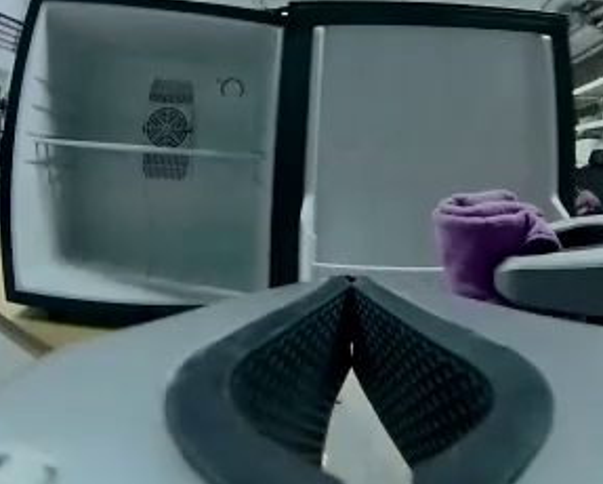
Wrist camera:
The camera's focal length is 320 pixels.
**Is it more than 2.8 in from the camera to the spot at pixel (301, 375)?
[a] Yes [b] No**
[a]

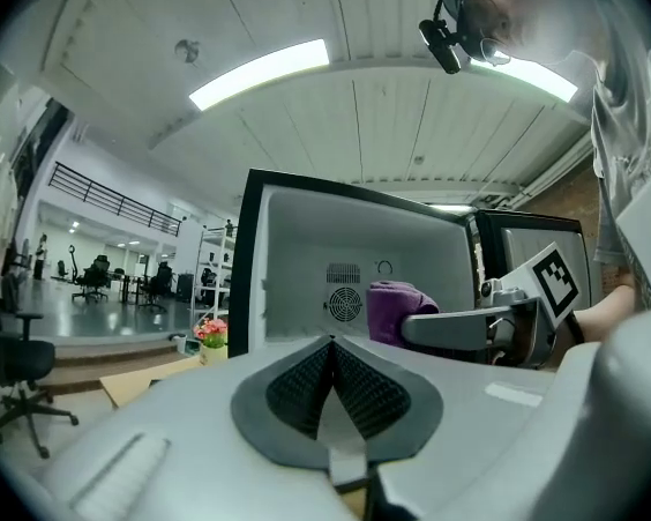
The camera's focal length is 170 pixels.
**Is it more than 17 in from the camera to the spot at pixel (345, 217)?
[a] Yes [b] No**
[b]

